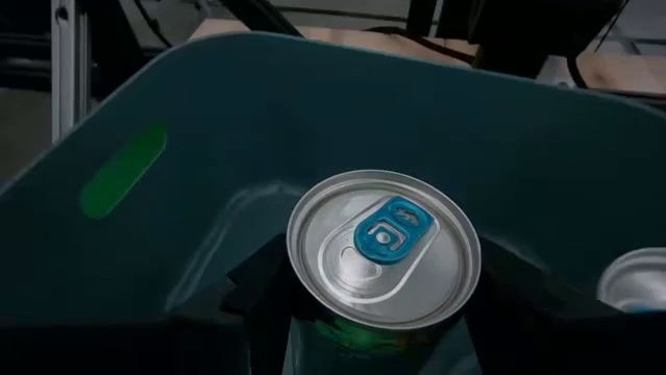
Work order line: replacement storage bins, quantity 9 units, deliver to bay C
The spot at pixel [605, 290] or the spot at pixel [643, 182], which one's closer? spot at pixel [605, 290]
If you measured from the camera, would the spot at pixel [75, 73] or the spot at pixel [236, 72] be closer? spot at pixel [236, 72]
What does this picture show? A silver-topped drink can with a blue pull tab sits between dark gripper fingers inside a dark teal bin, with part of another can at the right edge.
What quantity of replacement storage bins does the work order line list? 9 units
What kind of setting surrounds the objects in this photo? They are inside a dark teal plastic bin or tub, in a dimly lit space.
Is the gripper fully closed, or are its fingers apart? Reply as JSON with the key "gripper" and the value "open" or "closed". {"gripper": "open"}
Tell which is farther away: the spot at pixel [67, 179] or the teal-blue soda can at [384, 248]. spot at pixel [67, 179]
